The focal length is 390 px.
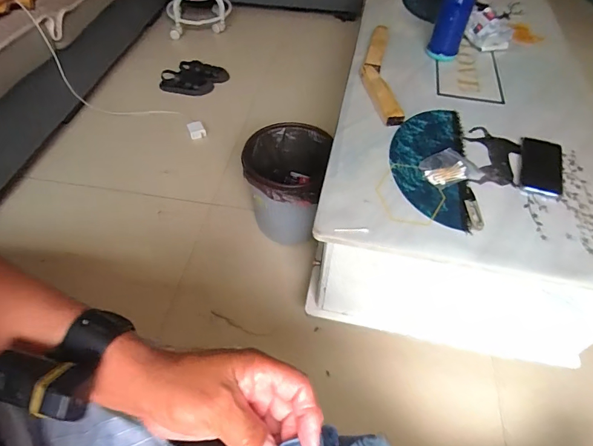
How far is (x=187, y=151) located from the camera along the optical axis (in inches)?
59.17

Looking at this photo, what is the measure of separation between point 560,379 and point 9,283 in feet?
3.539

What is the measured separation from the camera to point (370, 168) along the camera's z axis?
29.77 inches

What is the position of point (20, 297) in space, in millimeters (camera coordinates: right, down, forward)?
(-219, 59, 310)

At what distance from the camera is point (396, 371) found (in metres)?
0.986

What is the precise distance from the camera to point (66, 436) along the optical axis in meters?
0.376

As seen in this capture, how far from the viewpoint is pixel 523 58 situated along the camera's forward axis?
1082 mm

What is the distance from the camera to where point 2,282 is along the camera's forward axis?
309mm

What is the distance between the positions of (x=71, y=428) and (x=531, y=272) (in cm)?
66.0

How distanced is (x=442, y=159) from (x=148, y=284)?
830 mm

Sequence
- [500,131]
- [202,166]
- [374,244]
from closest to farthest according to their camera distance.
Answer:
[374,244] < [500,131] < [202,166]

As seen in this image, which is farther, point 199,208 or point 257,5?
point 257,5

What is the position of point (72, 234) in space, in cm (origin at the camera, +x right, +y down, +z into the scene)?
(-66.2, 3.5, 115.4)

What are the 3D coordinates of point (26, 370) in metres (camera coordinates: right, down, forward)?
(-0.185, 0.101, 0.268)

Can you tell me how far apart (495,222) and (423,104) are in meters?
0.361

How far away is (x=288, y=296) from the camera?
102.3 centimetres

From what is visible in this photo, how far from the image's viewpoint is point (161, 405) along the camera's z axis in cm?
27.9

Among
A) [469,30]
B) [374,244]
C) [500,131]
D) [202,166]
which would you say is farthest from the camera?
[202,166]

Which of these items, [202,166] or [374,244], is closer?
[374,244]

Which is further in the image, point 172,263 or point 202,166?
point 202,166

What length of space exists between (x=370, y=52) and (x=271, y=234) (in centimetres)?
56.4

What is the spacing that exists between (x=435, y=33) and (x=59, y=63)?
3.828 ft

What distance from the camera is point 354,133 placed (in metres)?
0.842
